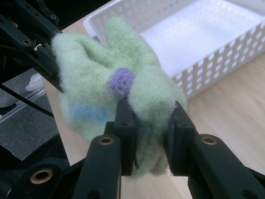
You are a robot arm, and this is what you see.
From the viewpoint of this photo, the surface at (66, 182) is 2 inches away.
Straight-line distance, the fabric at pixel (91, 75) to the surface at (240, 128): 8 inches.
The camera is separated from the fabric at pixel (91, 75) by 4 inches.
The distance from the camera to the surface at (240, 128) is 9 inches.
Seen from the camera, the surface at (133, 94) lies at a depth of 3 inches.
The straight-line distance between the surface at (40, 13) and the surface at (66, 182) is 7 inches.
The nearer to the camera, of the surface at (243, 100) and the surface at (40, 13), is the surface at (40, 13).
